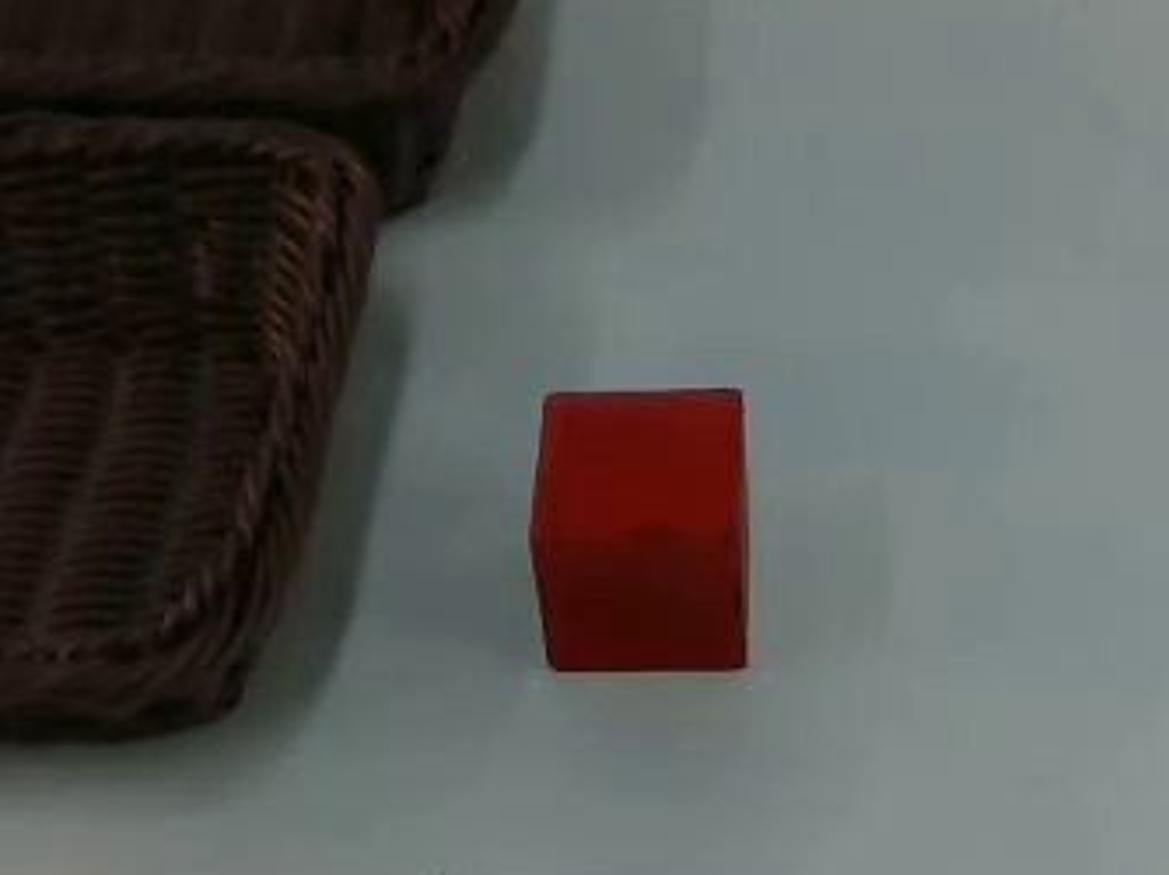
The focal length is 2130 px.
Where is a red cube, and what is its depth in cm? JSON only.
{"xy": [645, 530], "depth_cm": 48.3}
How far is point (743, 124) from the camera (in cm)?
66.5
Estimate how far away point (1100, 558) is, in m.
0.54
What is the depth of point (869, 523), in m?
0.55
